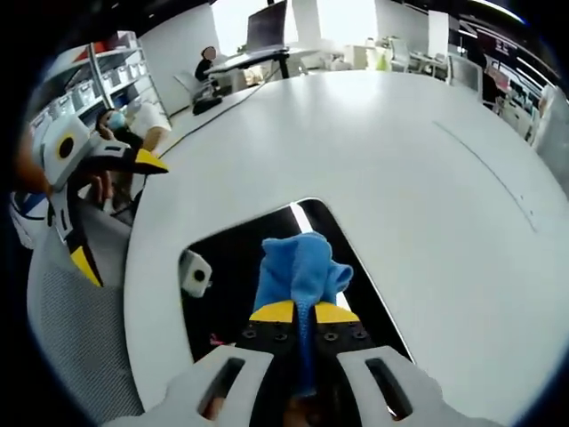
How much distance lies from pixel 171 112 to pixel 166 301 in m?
4.222

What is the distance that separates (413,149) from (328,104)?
202 mm

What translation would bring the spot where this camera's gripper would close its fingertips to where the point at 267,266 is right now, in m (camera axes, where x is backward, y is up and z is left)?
(-0.006, 0.020, 0.033)

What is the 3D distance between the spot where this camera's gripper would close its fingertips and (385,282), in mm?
59

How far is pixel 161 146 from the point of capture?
1.196 ft

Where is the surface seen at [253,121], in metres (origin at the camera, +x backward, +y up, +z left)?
(-0.323, 0.187, 0.084)

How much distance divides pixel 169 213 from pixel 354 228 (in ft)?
0.753

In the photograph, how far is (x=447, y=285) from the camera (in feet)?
0.385

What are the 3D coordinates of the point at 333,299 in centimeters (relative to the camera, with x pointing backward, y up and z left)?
(-11.0, -5.2, -2.3)

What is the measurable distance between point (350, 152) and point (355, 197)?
0.078 meters

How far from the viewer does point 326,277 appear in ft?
0.378

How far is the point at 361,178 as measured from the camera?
0.652ft

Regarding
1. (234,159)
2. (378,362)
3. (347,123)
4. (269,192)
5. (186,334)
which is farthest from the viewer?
(347,123)

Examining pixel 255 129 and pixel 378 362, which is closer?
pixel 378 362

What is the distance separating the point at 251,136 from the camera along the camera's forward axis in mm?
287

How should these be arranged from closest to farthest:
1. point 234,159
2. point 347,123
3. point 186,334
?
point 186,334
point 234,159
point 347,123

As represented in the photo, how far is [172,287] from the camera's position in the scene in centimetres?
15.0

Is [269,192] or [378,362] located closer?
[378,362]

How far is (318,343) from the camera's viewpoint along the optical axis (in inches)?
2.51

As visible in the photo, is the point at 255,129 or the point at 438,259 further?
the point at 255,129

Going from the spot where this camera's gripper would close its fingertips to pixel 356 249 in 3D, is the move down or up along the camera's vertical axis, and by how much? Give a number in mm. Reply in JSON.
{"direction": "up", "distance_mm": 29}

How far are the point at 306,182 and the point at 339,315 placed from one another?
0.149m

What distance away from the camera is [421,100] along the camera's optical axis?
34.1 centimetres

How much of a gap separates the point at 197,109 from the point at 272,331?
593mm

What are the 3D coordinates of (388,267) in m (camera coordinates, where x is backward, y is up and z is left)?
(-0.139, -0.041, -0.075)

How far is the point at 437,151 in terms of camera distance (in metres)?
0.215

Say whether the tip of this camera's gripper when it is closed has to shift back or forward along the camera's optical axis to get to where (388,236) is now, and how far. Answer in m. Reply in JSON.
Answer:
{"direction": "forward", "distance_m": 0.027}
